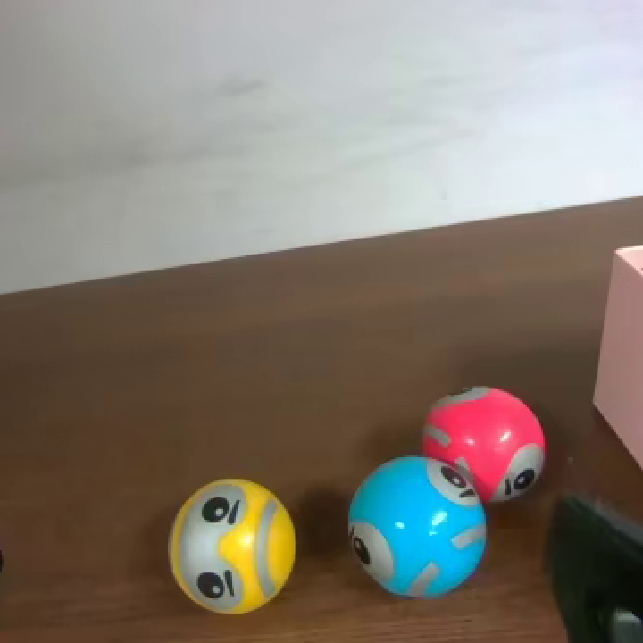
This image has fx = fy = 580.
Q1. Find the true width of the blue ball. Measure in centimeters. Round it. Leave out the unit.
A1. 6

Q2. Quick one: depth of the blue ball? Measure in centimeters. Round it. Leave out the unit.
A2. 23

